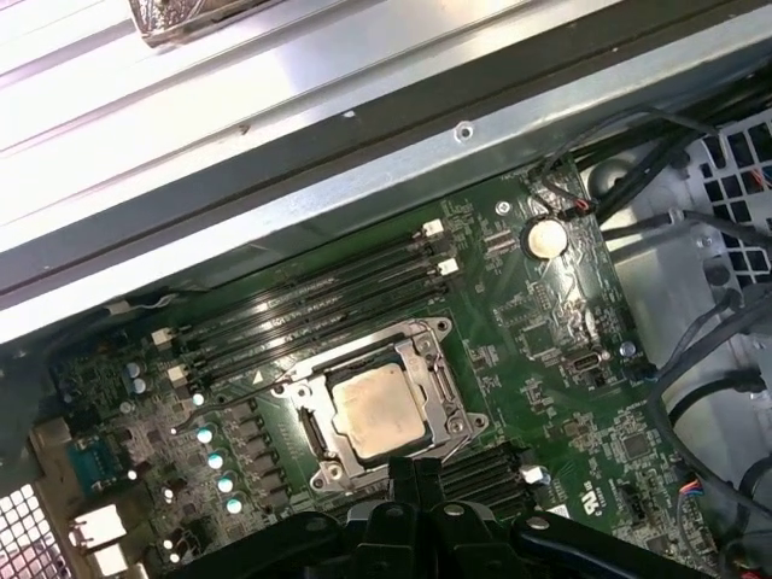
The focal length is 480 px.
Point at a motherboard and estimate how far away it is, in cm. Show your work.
Position in the image: (460, 332)
Endpoints: (142, 510), (643, 356)
Size in the image = √((643 - 142)² + (510 - 356)²) = 524 px
Actual size ≈ 28.5 cm
Depth = focal length × actual size / size in the image = 480 × 28.5 / 524 = 26.1 cm
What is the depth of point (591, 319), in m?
0.255
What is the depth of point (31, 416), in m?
0.210
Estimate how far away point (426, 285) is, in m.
0.253
